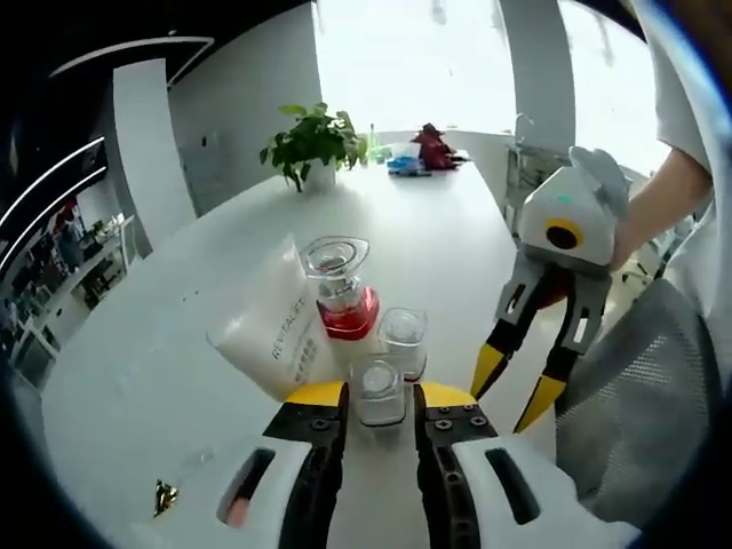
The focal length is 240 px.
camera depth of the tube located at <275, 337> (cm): 9
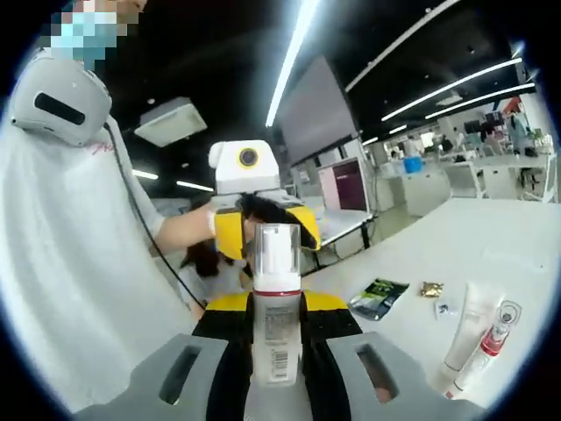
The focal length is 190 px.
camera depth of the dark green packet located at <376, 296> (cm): 40
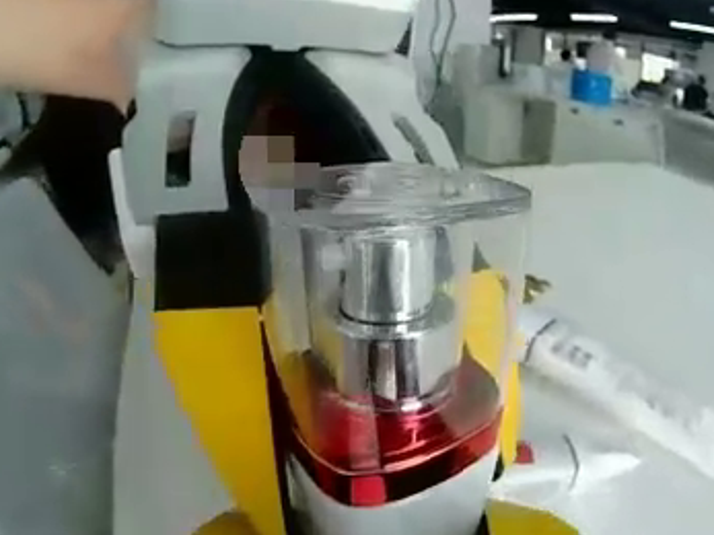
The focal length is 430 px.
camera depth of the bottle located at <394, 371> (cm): 6
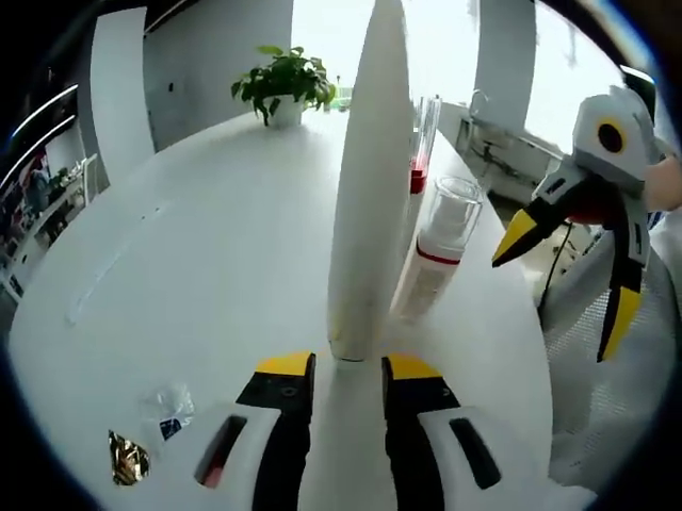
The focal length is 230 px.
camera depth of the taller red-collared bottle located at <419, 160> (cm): 10
